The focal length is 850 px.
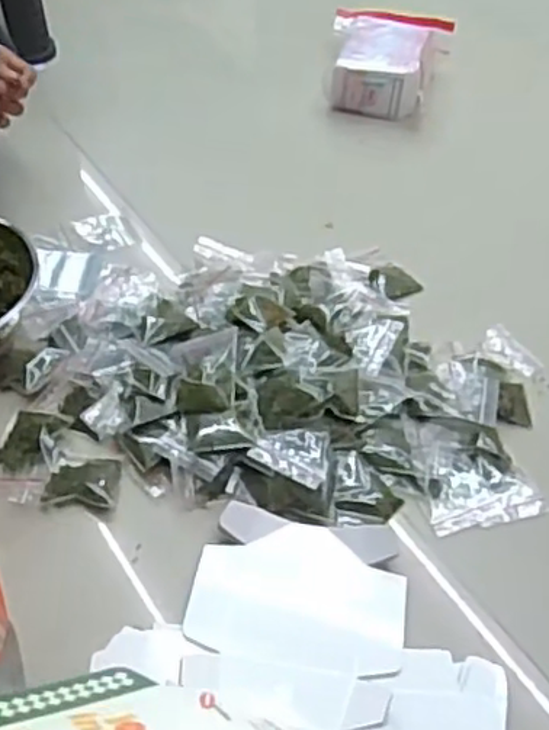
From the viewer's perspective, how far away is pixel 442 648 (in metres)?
0.689

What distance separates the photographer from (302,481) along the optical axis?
2.529 ft

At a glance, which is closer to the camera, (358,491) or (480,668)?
(480,668)

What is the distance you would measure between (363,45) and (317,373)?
0.670 metres

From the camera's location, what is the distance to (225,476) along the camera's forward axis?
78.7cm

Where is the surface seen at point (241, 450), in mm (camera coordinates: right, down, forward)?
(-30, 80, 790)

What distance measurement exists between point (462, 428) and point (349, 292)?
226 millimetres

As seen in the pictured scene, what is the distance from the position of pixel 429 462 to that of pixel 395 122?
0.680m

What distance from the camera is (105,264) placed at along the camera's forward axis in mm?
1011

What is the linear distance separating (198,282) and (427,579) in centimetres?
41.3

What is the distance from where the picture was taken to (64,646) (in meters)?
0.686

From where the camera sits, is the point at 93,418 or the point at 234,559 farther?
the point at 93,418

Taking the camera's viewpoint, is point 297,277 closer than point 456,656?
No

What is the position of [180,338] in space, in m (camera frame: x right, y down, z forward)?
(-0.096, -0.026, 0.872)

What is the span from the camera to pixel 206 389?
2.658 feet

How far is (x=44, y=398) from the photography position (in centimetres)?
86.0

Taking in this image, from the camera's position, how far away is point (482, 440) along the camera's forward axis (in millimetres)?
829

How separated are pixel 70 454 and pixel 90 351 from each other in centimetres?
11.7

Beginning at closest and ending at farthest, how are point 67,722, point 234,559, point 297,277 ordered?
point 67,722 < point 234,559 < point 297,277

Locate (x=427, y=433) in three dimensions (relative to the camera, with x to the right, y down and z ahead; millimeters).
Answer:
(150, 68, 835)

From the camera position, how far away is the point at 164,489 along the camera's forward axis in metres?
0.792

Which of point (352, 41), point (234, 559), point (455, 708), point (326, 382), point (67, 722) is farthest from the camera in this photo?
point (352, 41)

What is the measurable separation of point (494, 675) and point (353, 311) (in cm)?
42.5
